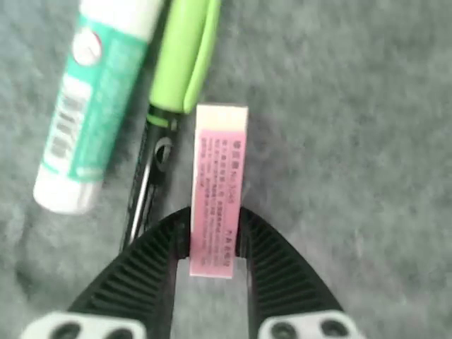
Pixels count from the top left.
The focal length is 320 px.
- the eraser est. width: 1.7 centimetres.
- the green pen @ (185, 56) to the eraser @ (219, 169) straight line: 3.6 centimetres.
- the green pen camera range: 9.6 centimetres.
